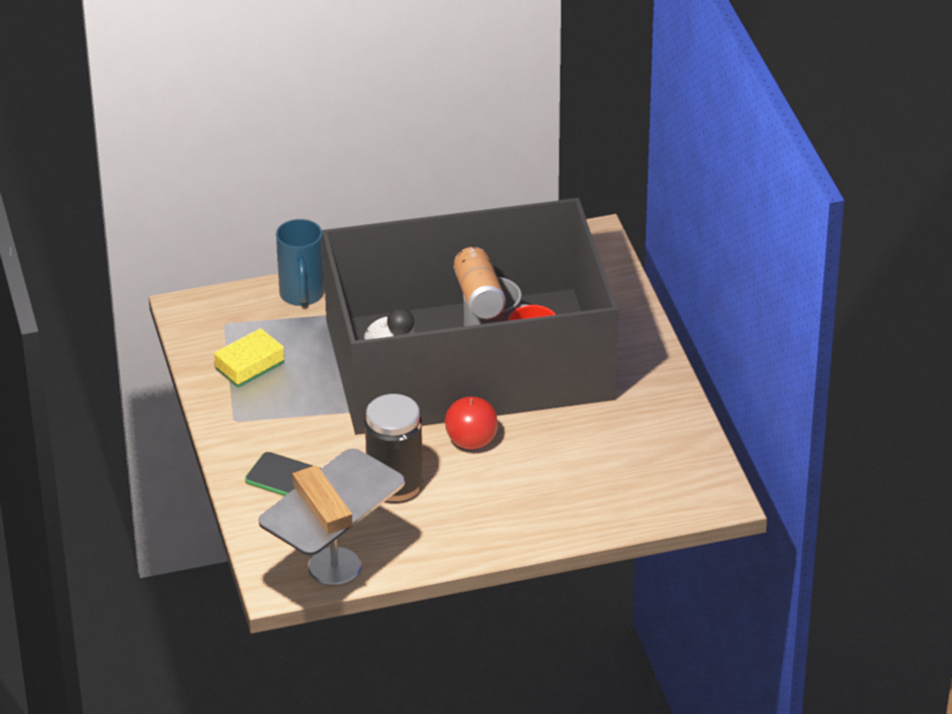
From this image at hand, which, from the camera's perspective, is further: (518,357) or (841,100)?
(841,100)

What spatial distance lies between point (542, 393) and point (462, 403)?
134 millimetres

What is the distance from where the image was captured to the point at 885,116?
6.923m

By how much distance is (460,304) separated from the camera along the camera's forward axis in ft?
16.562

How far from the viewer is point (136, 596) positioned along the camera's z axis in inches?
231.66

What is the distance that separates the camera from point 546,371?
189.99 inches

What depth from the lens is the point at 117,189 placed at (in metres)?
5.368

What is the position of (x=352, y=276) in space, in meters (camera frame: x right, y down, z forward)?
(-0.180, -0.118, 4.976)

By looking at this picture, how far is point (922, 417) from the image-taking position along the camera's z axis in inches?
245.04

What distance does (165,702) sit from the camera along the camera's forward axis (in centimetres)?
569.3

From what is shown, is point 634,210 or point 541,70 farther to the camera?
point 634,210

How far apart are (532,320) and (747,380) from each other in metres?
0.337

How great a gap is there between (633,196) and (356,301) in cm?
180.3

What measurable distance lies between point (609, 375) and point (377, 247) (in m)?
0.393

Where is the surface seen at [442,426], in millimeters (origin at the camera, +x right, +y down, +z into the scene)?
(-48, 99, 4848)

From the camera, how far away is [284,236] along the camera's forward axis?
503.7 centimetres

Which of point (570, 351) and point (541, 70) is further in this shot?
point (541, 70)
